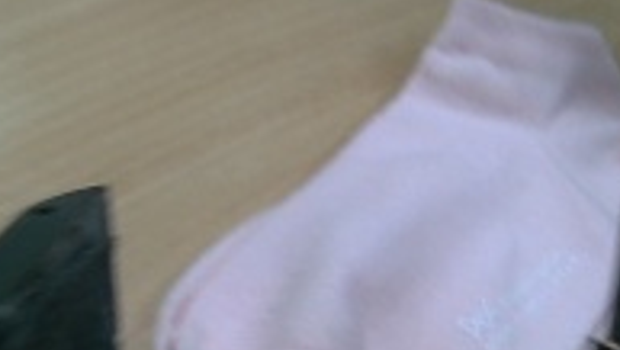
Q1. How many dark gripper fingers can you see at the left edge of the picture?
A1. There is one at the left edge.

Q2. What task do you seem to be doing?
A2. I seem to be reaching for a sock lying on a wooden surface.

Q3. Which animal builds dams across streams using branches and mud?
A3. The beaver

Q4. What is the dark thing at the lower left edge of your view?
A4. It looks like one of my gripper's fingers.

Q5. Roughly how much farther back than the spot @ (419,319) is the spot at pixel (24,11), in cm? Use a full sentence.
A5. The depth of the spot at pixel (24,11) exceeds that of the spot @ (419,319) by 6.2 centimeters.

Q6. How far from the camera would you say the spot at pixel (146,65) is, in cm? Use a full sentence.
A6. The camera is separated from the spot at pixel (146,65) by 20.6 centimeters.

